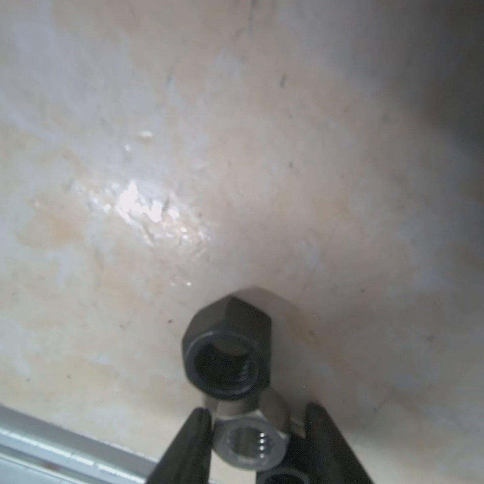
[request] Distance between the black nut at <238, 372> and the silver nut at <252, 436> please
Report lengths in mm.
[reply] That's roughly 27 millimetres.
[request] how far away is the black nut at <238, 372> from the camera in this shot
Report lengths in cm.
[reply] 7.9 centimetres or so.
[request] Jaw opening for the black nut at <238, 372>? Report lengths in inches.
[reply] About 0.9 inches.
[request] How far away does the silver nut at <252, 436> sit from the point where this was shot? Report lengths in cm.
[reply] The camera is 9.1 centimetres from the silver nut at <252, 436>.
